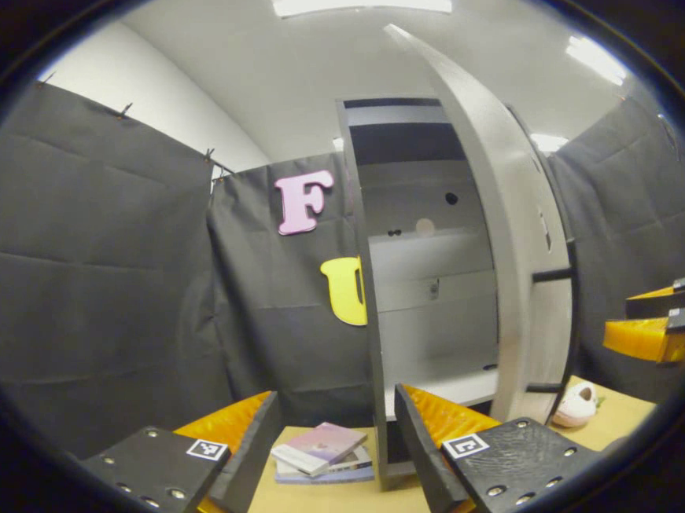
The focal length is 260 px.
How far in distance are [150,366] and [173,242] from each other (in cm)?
57.6

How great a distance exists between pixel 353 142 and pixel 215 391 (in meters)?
1.135

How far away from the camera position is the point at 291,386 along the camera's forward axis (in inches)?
36.30

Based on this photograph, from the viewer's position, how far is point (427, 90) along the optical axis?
6.820ft

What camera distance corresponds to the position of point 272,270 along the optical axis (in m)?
1.082

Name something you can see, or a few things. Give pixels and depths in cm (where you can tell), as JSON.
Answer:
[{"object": "soft pale toy", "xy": [574, 404]}, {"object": "cabinet", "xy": [431, 287], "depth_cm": 66.1}]

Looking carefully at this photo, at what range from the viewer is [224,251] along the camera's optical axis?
1.072 meters

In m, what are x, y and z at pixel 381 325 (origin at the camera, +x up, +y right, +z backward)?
(-0.212, 0.106, -0.653)

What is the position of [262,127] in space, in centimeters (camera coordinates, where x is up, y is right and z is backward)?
(181.7, -96.5, -261.5)

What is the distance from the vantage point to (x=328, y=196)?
118.6 cm

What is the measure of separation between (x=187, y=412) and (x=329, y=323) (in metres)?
0.738

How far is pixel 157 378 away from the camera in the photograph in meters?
0.606

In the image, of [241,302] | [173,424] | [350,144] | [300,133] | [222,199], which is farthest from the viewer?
[300,133]

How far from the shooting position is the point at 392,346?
64.3 cm

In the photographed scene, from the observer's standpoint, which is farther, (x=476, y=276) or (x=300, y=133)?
(x=300, y=133)

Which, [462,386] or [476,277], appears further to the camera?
[476,277]

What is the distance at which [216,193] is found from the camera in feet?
3.955

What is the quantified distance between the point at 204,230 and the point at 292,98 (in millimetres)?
2094
